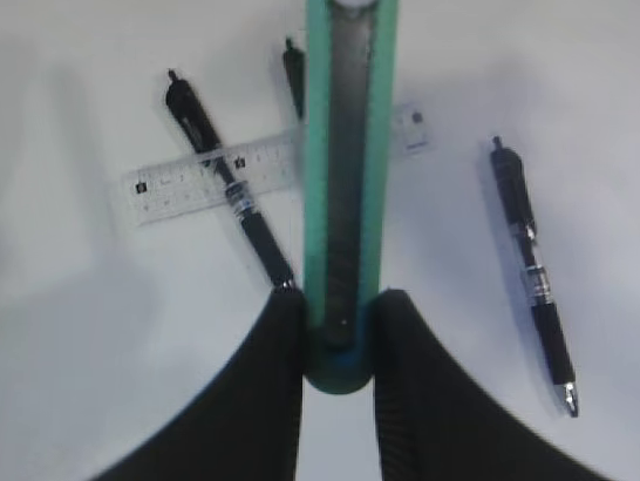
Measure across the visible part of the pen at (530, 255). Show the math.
Physical span ≈ 14.7 cm
Endpoints: (500, 138), (573, 417)
Span in pixels = √((573 − 500)² + (417 − 138)²) = 288 px
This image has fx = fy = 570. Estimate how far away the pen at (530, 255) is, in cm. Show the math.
Distance from the camera = focal length × physical span / span in pixels = 570 × 14.7 / 288 = 29.1 cm
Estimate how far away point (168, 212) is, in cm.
29.5
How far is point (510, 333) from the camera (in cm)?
29.5
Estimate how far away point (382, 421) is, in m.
0.104
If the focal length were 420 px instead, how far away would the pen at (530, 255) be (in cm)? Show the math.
Distance from the camera = focal length × physical span / span in pixels = 420 × 14.7 / 288 = 21.4 cm
